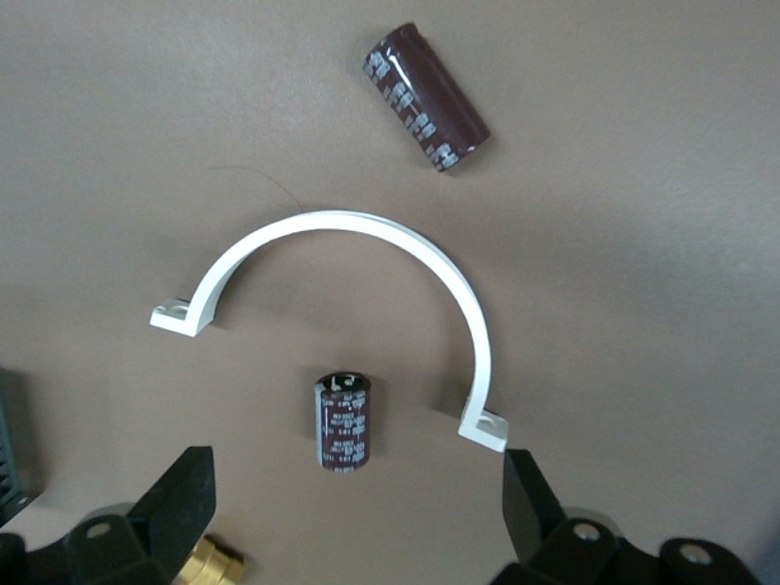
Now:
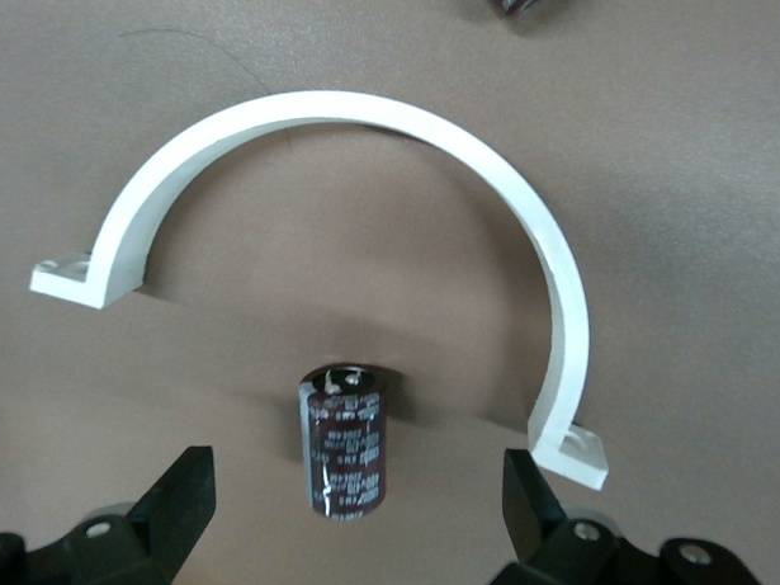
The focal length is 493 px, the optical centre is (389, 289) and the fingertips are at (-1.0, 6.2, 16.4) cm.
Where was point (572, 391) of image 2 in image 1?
[482, 389]
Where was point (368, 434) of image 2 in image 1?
[358, 416]
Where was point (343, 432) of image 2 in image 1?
[342, 414]
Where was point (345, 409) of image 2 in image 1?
[344, 400]
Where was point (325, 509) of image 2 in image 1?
[330, 465]
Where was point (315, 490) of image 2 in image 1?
[323, 452]
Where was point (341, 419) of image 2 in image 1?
[341, 406]
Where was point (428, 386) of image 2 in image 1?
[398, 388]
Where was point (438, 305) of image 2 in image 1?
[404, 336]
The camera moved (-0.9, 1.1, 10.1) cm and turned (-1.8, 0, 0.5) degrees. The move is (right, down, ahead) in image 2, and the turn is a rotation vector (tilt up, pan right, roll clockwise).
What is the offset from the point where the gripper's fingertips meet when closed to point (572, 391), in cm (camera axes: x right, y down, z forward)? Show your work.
Same point in image 1: (482, 389)
Lens distortion: small
Without the rotation = (482, 389) rotated by (1.8, 0, -0.5) degrees = (482, 372)
Disparity in x = 482 - 572 = -90 px
Pixels from centre = 482 - 389 = 93 px
Depth = (focal length * move right - pixels from centre * move ahead) / disparity = (493 * (-0.9) - 93 * 10.1) / (-90) = (-443.7 - 939.3) / (-90) = -1383 / (-90) = 15.4 cm
Right of the camera = (x - centre x) * depth / focal length = (572 - 389) * 15.4 / 493 = 5.7 cm
Down from the camera = (y - centre y) * depth / focal length = (391 - 289) * 15.4 / 493 = 3.2 cm
Offset = (right, down, depth) - fingertips = (5.7, 3.2, 15.4) - (-1.0, 6.2, 16.4) = (6.7, -3.0, -1.0) cm
Between the fingers? no
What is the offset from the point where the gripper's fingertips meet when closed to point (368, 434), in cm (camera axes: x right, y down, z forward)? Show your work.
Same point in image 1: (358, 416)
Lens distortion: small
Without the rotation = (358, 416) rotated by (1.8, 0, -0.5) degrees = (359, 400)
Disparity in y = 400 - 434 = -34 px
Pixels from centre = 400 - 289 = 111 px
Depth = (focal length * move down - pixels from centre * move ahead) / disparity = (493 * 1.1 - 111 * 10.1) / (-34) = (542.3 - 1121.1) / (-34) = -578.8 / (-34) = 17.0 cm
Right of the camera = (x - centre x) * depth / focal length = (368 - 389) * 17.0 / 493 = -0.7 cm
Down from the camera = (y - centre y) * depth / focal length = (434 - 289) * 17.0 / 493 = 5.0 cm
Offset = (right, down, depth) - fingertips = (-0.7, 5.0, 17.0) - (-1.0, 6.2, 16.4) = (0.3, -1.2, 0.6) cm
Between the fingers? maybe
